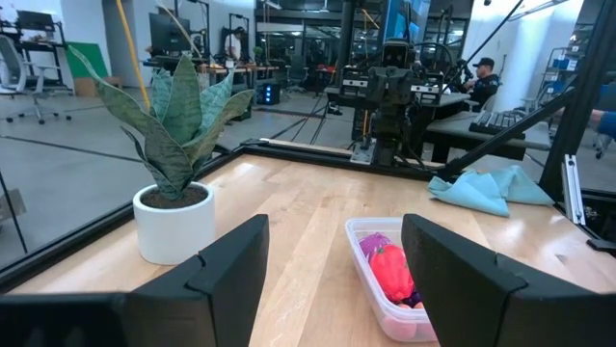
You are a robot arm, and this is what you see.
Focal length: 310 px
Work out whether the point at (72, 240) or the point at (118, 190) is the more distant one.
the point at (118, 190)
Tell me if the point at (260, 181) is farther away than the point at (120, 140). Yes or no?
no
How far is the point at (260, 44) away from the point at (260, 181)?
4.66 meters
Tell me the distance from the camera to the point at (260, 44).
4.80 meters
